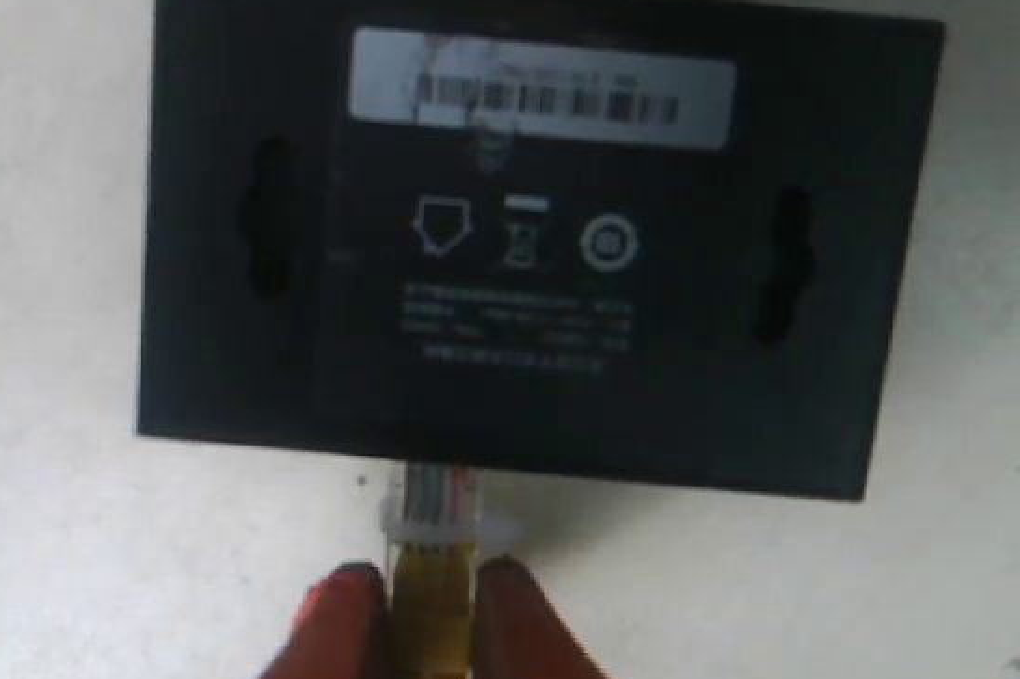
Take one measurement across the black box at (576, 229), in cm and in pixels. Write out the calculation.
Actual size ≈ 8.0 cm
Opposite edges: (147, 190), (903, 260)
Size in the image = √((903 - 147)² + (260 - 190)²) = 759 px
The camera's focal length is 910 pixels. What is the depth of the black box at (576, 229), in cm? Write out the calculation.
Depth = focal length · actual size / size in the image = 910 · 8.0 / 759 = 9.6 cm
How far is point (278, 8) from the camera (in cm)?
9.2
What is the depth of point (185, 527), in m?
0.13
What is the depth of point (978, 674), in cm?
13.9
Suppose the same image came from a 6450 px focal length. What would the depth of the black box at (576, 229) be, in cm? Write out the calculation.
Depth = focal length · actual size / size in the image = 6450 · 8.0 / 759 = 68.0 cm
